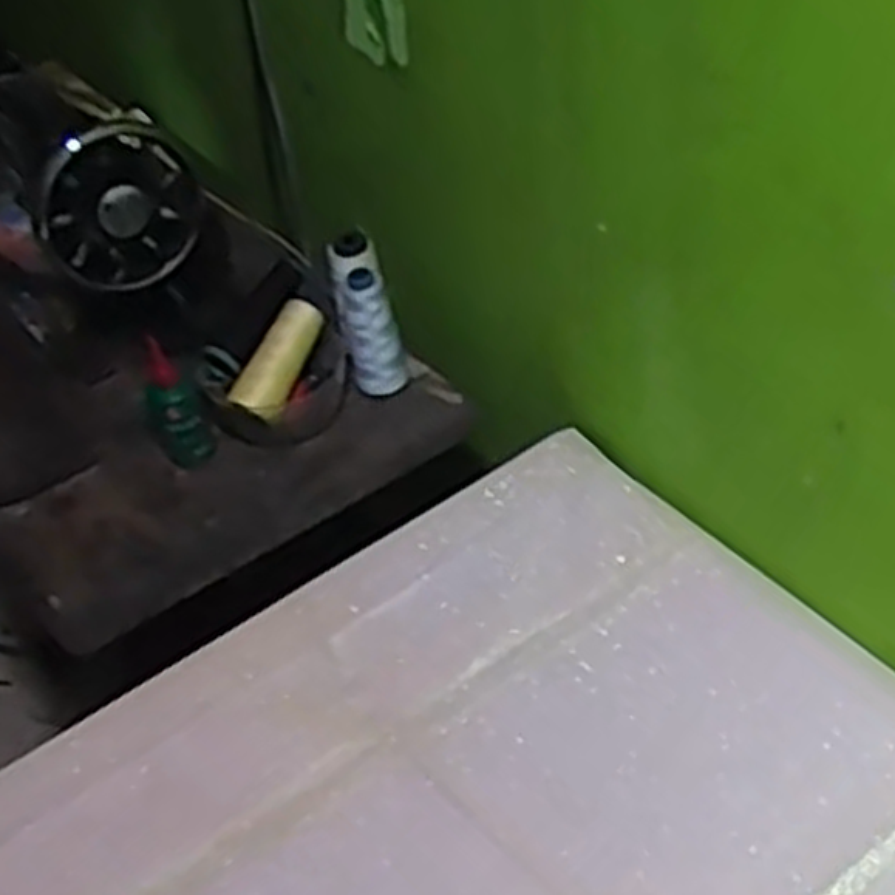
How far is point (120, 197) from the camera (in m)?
0.964
